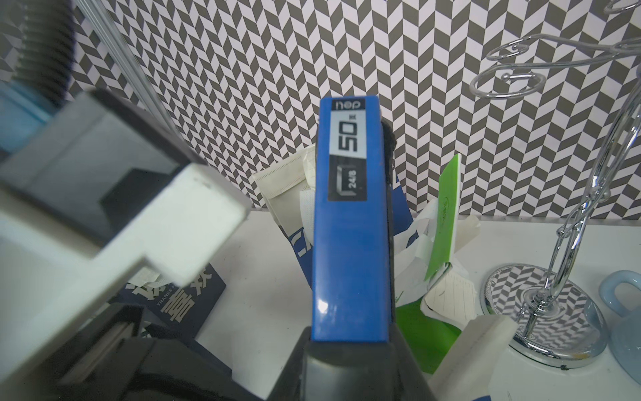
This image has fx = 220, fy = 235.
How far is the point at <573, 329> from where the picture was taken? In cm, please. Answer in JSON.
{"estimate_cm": 30.7}

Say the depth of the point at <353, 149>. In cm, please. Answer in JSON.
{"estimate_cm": 8.3}

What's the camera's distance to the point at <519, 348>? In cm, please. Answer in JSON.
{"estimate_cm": 30.6}

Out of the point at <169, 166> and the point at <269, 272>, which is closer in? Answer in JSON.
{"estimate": "point at <169, 166>"}

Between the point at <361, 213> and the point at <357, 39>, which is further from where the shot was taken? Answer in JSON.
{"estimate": "point at <357, 39>"}

